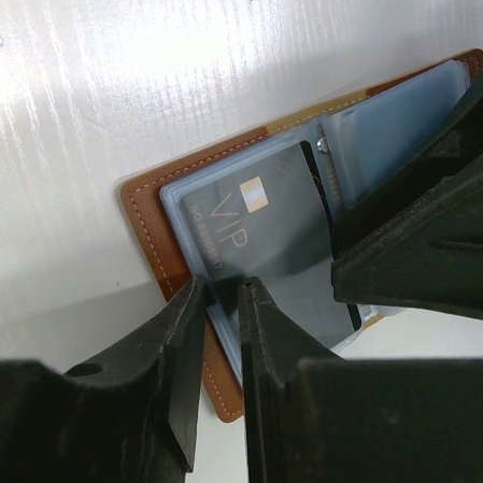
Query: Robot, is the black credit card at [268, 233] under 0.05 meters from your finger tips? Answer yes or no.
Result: Yes
